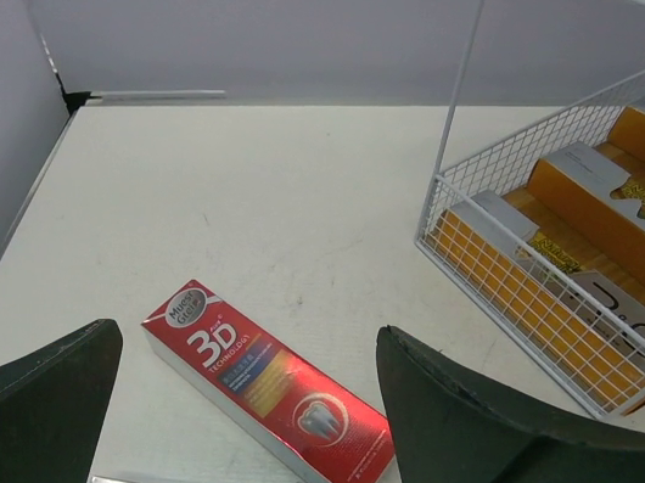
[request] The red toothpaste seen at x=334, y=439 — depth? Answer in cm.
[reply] ~29.3 centimetres
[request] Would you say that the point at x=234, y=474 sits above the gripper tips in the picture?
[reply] no
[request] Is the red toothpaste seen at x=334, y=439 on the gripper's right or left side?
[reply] right
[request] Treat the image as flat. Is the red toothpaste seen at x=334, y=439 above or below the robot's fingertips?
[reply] below
